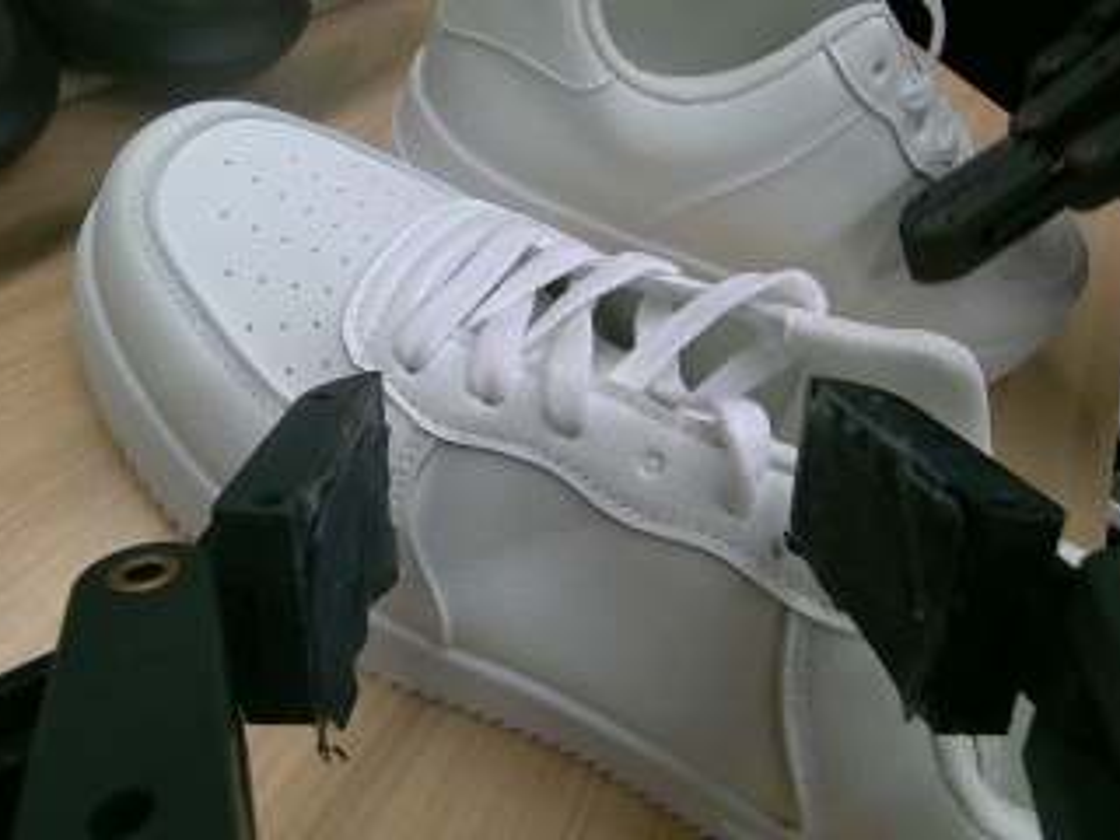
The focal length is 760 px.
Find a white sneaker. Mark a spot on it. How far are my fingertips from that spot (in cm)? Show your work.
Where the fingertips would meet: pixel (585, 433), depth ≈ 11.2 cm
White sneaker: pixel (607, 614), depth ≈ 14.4 cm
Forward = object depth - fingertip depth = 14.4 - 11.2 = 3.2 cm
Right of the fingertips ≈ 0.7 cm
Down from the fingertips ≈ 3.5 cm
Straight-line distance = √(forward² + right² + down²) = √(3.2² + 0.7² + 3.5²) = 4.8 cm
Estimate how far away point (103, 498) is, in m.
0.178
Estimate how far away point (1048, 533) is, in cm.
6.8
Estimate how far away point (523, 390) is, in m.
0.140
